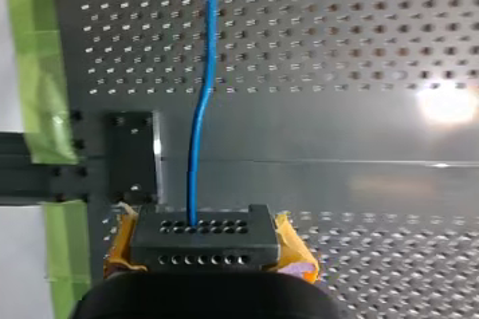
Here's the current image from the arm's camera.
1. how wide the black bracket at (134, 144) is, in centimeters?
5.3 centimeters
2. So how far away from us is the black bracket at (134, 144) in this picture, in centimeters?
41.3 centimeters
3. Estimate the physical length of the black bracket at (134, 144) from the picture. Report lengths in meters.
0.095 meters
